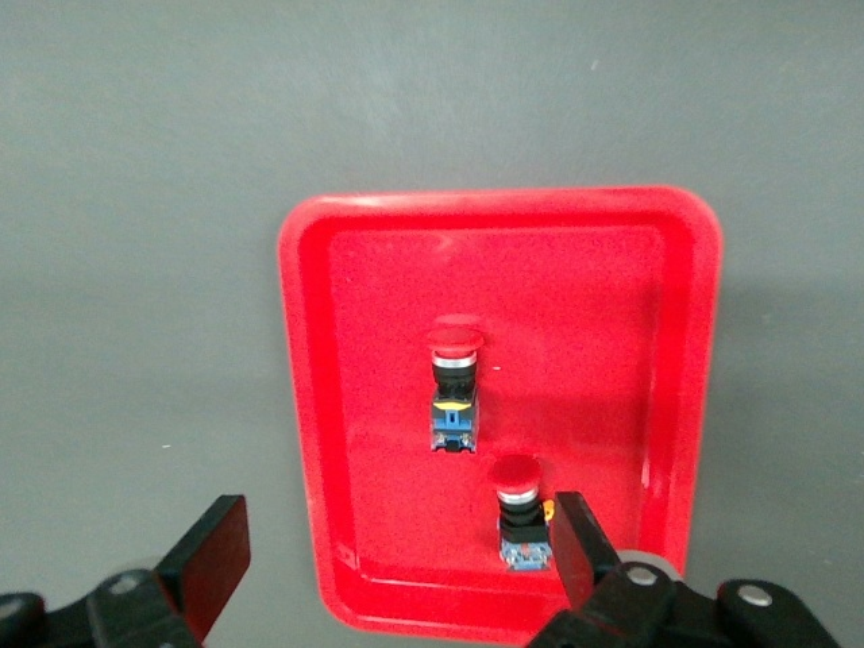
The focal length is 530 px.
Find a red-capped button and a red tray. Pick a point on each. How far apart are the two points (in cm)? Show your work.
Red-capped button: at (515, 475), depth ≈ 36.2 cm
Red tray: at (586, 286), depth ≈ 33.5 cm
Difference across the image ≈ 13.5 cm
Depth difference = 36.2 - 33.5 = 2.7 cm
Straight-line distance = sqrt(difference across the image^2 + depth difference^2) = sqrt(13.5^2 + 2.7^2) = 13.8 cm
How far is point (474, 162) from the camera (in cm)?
32.5
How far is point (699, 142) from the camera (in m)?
0.304
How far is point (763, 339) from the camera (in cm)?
32.9
